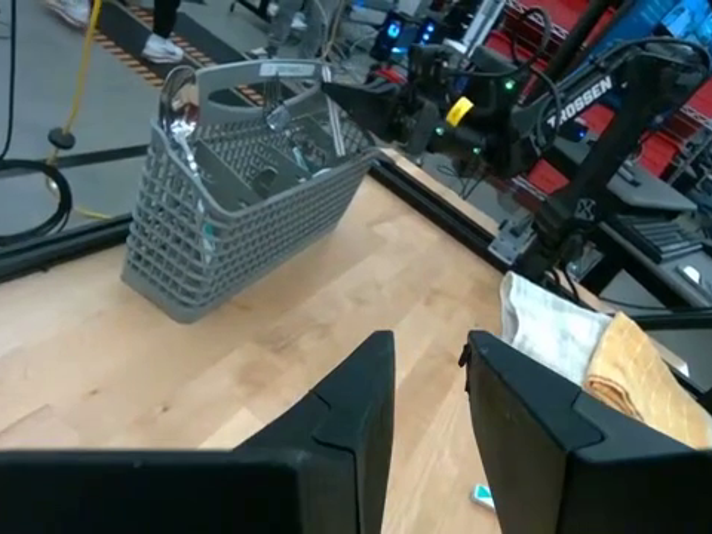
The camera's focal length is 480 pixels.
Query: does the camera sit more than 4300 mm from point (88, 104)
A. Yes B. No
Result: B.
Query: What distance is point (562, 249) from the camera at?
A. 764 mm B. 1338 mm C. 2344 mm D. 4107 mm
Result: A.
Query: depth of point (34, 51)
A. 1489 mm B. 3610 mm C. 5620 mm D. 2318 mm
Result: D.
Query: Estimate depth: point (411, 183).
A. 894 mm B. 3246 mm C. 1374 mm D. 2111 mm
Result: A.
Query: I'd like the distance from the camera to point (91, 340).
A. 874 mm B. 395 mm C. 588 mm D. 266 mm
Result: B.
